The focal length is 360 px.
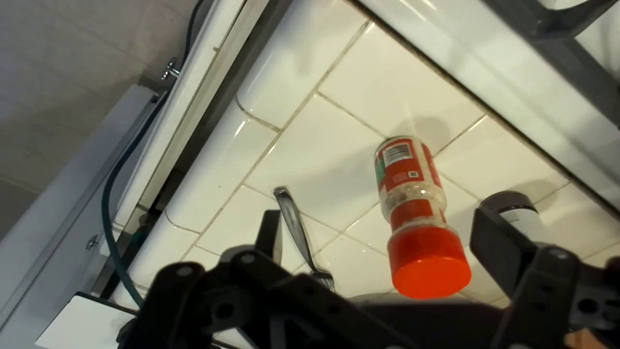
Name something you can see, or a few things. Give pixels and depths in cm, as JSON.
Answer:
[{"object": "counter", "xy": [320, 150], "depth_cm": 29.7}, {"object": "orange bottle", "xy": [417, 215], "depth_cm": 21.1}]

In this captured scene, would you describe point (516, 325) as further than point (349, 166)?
No

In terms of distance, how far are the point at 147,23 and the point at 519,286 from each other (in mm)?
1333

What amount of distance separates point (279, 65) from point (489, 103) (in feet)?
0.522

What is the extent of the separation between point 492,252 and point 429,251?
47mm

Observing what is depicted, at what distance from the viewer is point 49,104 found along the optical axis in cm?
136.8

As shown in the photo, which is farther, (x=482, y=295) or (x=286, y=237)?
(x=482, y=295)

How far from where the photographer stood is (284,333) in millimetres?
97

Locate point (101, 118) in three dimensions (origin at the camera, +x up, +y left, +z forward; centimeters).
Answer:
(22.9, 84.0, 141.7)

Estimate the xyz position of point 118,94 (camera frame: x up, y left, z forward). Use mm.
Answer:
(309, 731, 1344)

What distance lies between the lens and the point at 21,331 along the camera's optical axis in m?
0.566

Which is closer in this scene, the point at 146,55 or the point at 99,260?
the point at 99,260

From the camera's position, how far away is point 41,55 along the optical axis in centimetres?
122.9

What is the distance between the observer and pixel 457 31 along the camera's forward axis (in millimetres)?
231

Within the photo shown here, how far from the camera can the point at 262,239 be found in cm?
12.9

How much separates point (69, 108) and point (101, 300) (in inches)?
48.69

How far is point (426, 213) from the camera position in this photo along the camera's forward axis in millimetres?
212

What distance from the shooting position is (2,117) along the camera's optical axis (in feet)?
4.585
